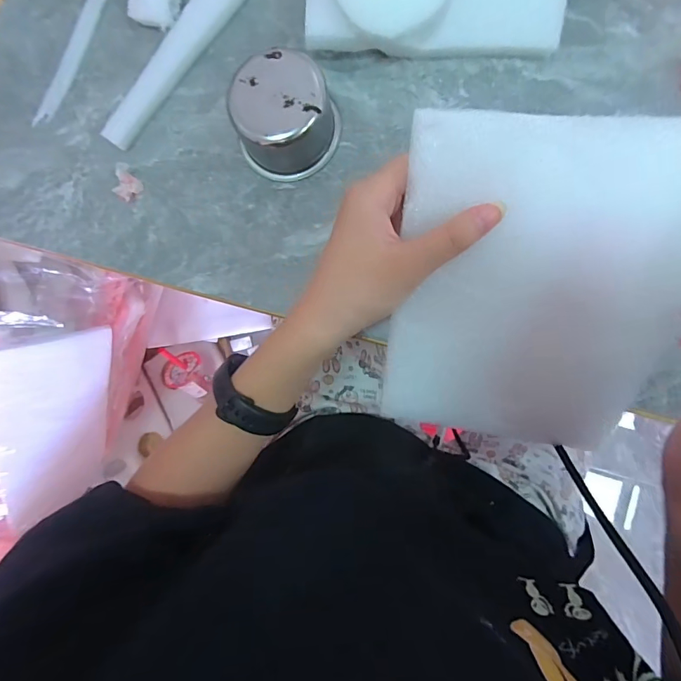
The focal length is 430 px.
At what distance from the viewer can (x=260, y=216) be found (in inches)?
12.95

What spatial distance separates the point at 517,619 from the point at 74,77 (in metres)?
0.520

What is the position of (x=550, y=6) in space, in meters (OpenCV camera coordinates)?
(0.143, -0.227, 0.290)

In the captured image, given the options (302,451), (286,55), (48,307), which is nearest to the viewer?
(286,55)

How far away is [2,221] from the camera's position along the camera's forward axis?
347 millimetres

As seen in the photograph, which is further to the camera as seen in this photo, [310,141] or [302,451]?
[302,451]

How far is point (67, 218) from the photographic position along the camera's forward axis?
1.123 feet

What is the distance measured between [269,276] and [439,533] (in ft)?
0.781

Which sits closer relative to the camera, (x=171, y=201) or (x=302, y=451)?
(x=171, y=201)

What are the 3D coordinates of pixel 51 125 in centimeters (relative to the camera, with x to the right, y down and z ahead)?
(-23.7, -17.6, 34.6)

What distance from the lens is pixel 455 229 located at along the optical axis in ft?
0.699

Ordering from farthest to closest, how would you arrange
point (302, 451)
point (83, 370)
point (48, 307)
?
1. point (83, 370)
2. point (48, 307)
3. point (302, 451)

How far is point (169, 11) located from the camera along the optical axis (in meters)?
0.327

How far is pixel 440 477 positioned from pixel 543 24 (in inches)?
14.23

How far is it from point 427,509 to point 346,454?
8.2 cm

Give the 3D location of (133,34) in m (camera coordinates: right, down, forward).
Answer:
(-0.169, -0.250, 0.344)

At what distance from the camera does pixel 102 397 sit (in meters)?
0.779

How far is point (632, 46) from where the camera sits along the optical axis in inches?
12.12

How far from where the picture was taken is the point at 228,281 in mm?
330

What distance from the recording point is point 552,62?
311 millimetres

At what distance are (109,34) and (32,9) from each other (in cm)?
7.3

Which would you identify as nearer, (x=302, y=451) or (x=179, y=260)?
(x=179, y=260)

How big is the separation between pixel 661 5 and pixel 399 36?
0.194 metres
